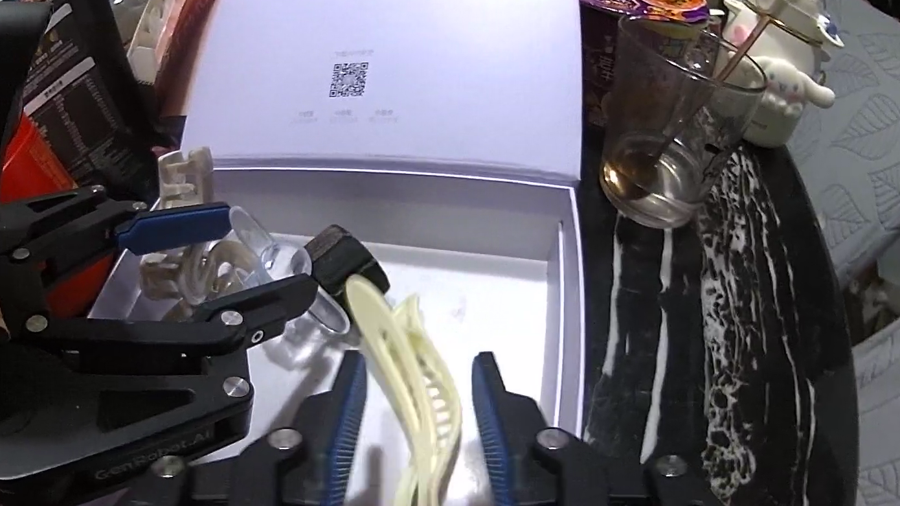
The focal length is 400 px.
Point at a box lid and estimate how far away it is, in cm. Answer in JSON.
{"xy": [388, 28], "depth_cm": 17.7}
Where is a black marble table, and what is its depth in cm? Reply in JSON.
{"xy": [719, 300], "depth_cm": 18.1}
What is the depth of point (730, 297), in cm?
18.1
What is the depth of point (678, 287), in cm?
19.0
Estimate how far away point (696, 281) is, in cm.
19.0
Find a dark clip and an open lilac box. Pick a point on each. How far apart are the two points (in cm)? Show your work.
Dark clip: pixel (343, 262), depth ≈ 17.2 cm
Open lilac box: pixel (566, 281), depth ≈ 15.5 cm
Difference across the image ≈ 9.4 cm
Depth difference = 17.2 − 15.5 = 1.7 cm
Distance = √(difference across the image² + depth difference²) = √(9.4² + 1.7²) = 9.6 cm
